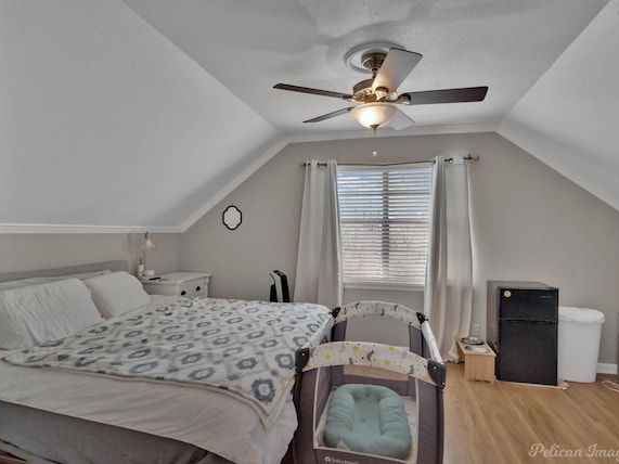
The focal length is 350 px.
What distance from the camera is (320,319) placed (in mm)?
2610

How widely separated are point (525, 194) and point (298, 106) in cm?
233

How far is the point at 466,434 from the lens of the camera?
88.9 inches

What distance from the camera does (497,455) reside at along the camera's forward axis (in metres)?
2.04

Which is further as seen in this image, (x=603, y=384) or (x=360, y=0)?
(x=603, y=384)

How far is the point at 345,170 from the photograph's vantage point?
3755 mm

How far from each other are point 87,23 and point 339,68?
1.38 meters

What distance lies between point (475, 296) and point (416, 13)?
2.74 meters

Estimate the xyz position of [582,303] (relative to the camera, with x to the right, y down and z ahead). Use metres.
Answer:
(2.54, 0.66, 3.27)

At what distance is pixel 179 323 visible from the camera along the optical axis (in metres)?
2.43

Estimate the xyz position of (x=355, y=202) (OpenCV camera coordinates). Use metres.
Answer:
(0.50, -0.33, 3.80)

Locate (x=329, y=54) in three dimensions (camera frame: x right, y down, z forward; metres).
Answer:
(0.11, -1.05, 2.05)

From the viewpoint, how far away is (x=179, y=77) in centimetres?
215

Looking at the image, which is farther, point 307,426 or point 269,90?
point 269,90

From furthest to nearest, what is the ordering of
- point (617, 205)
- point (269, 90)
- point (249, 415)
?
point (617, 205)
point (269, 90)
point (249, 415)

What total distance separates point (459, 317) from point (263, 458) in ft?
8.71

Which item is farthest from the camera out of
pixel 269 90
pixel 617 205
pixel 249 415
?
pixel 617 205

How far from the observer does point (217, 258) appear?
4165 mm

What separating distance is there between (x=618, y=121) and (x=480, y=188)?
1344mm

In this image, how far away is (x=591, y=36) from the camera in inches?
70.1

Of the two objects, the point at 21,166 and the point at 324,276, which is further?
the point at 324,276

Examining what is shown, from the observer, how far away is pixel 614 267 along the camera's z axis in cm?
321

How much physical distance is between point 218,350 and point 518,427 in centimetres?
206
